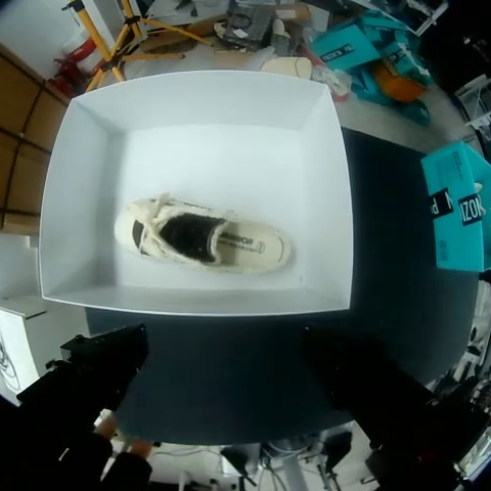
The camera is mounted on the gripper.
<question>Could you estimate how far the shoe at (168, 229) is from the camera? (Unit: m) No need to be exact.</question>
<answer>It's about 0.27m away.</answer>
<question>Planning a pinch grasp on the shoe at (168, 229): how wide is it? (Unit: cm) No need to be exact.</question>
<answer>Around 7cm across.</answer>
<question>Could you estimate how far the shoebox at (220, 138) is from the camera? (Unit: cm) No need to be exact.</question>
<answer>34cm, roughly.</answer>
